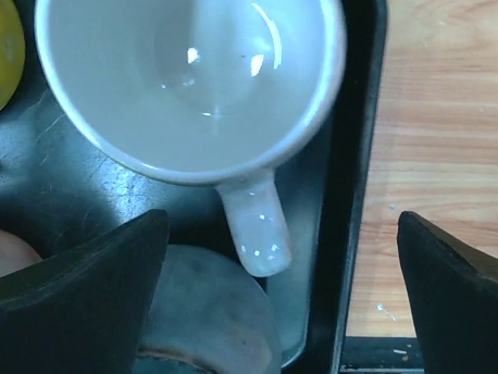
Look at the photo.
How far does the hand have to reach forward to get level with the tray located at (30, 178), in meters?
0.044
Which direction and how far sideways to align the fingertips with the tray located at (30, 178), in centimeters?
left: 12.2
